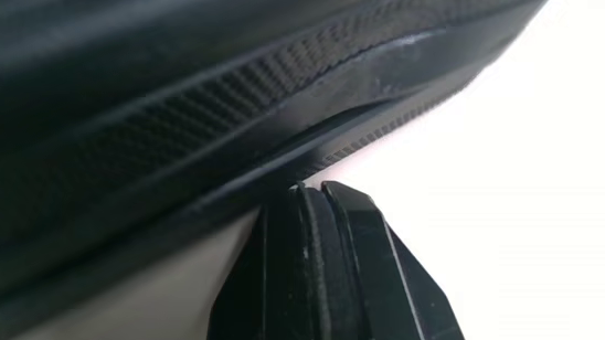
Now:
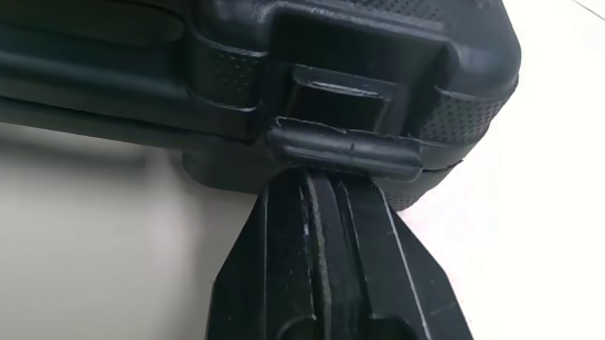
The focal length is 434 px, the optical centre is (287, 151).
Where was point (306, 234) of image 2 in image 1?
on the gripper
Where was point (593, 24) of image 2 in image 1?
out of view
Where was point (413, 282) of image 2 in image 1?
on the gripper
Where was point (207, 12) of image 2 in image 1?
moved
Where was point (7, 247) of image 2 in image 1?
out of view
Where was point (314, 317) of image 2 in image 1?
on the gripper
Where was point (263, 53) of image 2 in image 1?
moved
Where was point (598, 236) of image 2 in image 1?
out of view
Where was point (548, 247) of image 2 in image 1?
out of view
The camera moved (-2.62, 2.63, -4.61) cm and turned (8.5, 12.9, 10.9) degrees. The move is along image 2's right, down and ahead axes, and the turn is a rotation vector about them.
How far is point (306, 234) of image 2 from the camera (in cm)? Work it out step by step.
Same point in image 1: it moves with the camera, so can't triangulate
Estimated depth: about 6.4 cm
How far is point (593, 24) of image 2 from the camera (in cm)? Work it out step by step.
Same point in image 1: out of view, so can't triangulate
Estimated depth: about 21.6 cm
